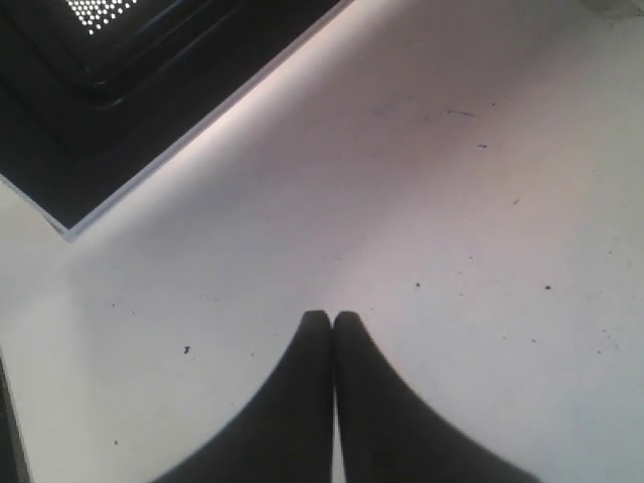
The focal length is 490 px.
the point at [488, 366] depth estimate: 199 millimetres
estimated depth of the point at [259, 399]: 79 millimetres
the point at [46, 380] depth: 233 millimetres
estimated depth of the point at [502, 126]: 262 millimetres
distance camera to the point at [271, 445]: 65 millimetres
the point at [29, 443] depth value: 218 millimetres
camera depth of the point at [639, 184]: 230 millimetres
